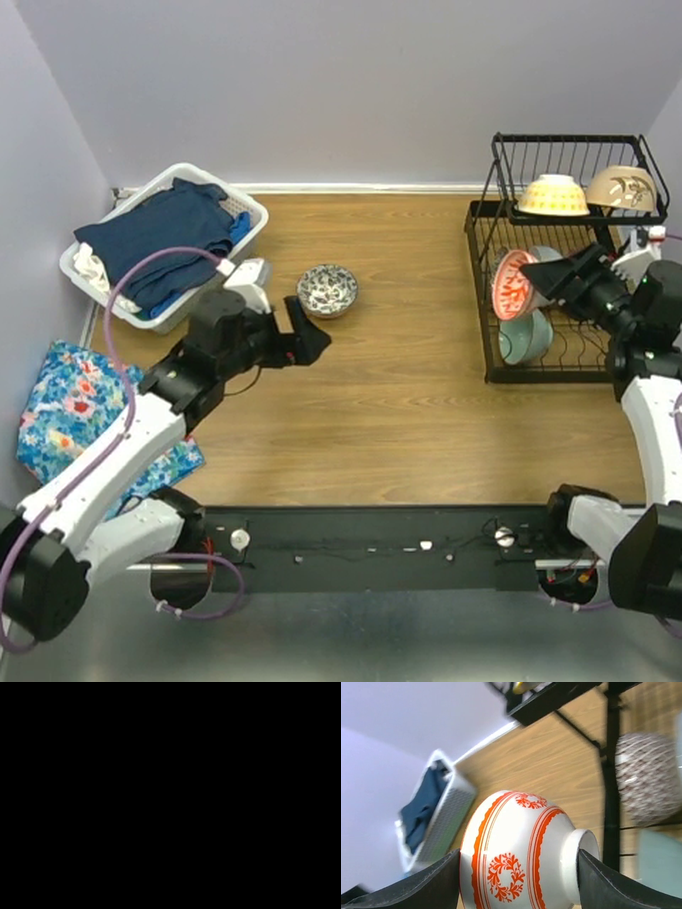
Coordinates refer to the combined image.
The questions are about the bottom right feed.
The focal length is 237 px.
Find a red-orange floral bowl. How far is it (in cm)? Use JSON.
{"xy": [522, 882], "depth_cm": 12.7}
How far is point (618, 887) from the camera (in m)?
0.085
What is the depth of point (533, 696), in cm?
16.1
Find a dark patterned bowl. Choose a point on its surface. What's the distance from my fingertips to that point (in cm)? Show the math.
Where the fingertips would meet: at (519, 854), depth ~ 14.9 cm
Dark patterned bowl: at (647, 777), depth ~ 23.4 cm
Forward = object depth - fingertip depth = 23.4 - 14.9 = 8.5 cm
Right of the fingertips ~ 12.5 cm
Down from the fingertips ~ -6.6 cm
Straight-line distance = sqrt(forward**2 + right**2 + down**2) = sqrt(8.5**2 + 12.5**2 + (-6.6)**2) = 16.5 cm
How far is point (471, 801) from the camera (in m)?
0.709
